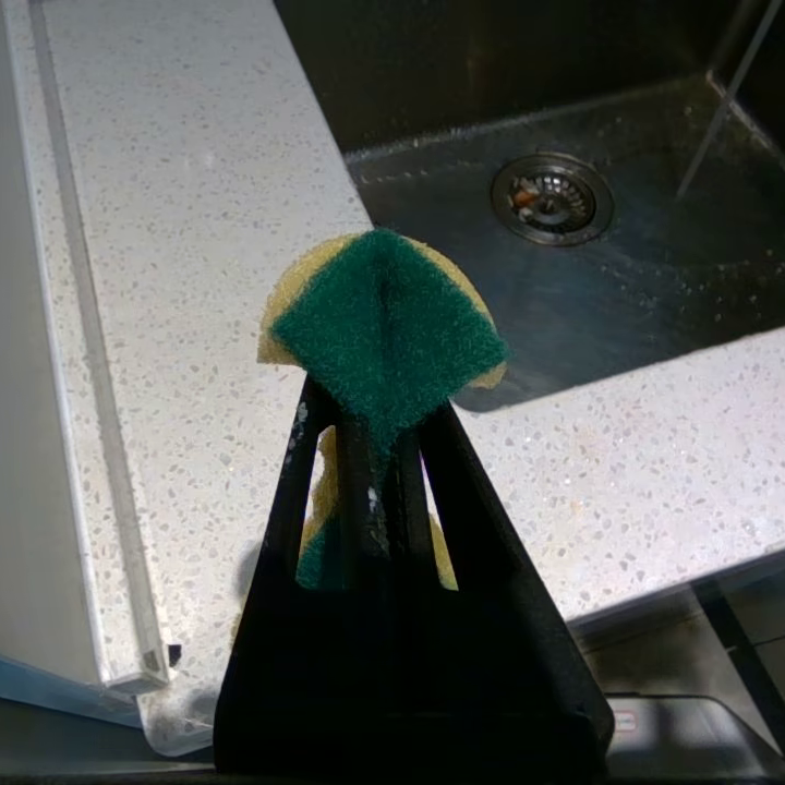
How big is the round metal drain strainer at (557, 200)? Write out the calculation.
Physical size ≈ 12.0 cm
Edge pixels: (492, 200), (612, 200)
Apparent size = 612 - 492 = 120 px
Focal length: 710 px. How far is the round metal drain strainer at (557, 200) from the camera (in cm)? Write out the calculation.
Depth = focal length * physical size / apparent size = 710 * 12.0 / 120 = 71.0 cm
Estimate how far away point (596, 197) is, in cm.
69.8
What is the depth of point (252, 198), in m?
0.40
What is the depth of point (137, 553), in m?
0.30
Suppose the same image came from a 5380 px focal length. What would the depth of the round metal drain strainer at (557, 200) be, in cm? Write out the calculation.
Depth = focal length * physical size / apparent size = 5380 * 12.0 / 120 = 538.0 cm
